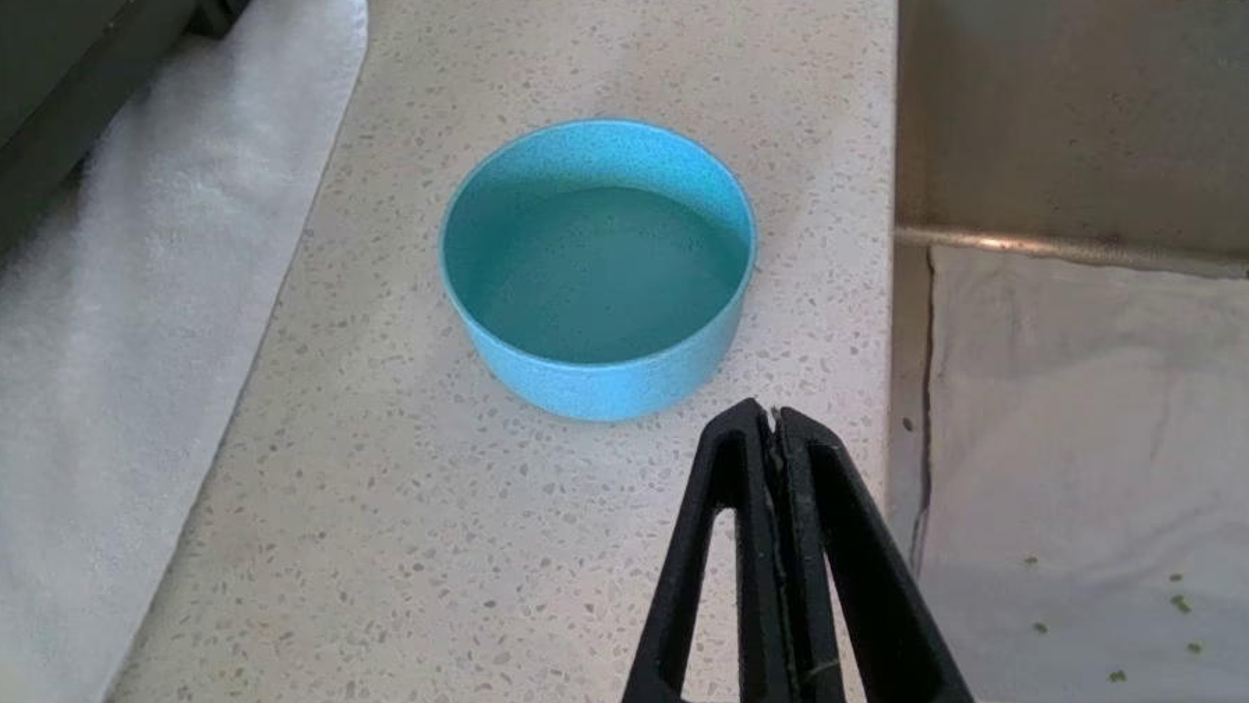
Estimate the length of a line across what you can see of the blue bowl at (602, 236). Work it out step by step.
Physical size ≈ 12.0 cm
Opposite edges: (545, 408), (640, 123)
Apparent size = √((640 - 545)² + (408 - 123)²) = 300 px
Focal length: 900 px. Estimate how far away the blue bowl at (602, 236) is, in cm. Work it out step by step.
Depth = focal length · physical size / apparent size = 900 · 12.0 / 300 = 36.0 cm
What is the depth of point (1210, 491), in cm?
41.0
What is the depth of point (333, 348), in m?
0.367
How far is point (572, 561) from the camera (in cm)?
32.9
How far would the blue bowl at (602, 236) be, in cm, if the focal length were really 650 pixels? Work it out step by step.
Depth = focal length · physical size / apparent size = 650 · 12.0 / 300 = 26.0 cm
